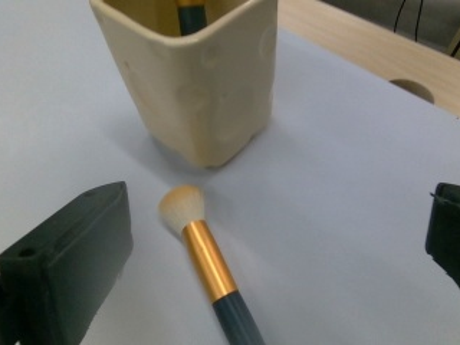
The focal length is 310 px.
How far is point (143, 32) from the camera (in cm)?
14.3
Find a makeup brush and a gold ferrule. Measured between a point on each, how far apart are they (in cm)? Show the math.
Makeup brush: pixel (190, 19), depth ≈ 18.6 cm
Gold ferrule: pixel (210, 268), depth ≈ 17.4 cm
Offset in the image plane ≈ 14.6 cm
Depth offset = 18.6 - 17.4 = 1.2 cm
Straight-line distance = √(offset in the image plane² + depth offset²) = √(14.6² + 1.2²) = 14.6 cm
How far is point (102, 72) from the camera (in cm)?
29.4
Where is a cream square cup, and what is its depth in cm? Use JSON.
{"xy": [197, 75], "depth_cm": 15.3}
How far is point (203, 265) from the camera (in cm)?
17.6
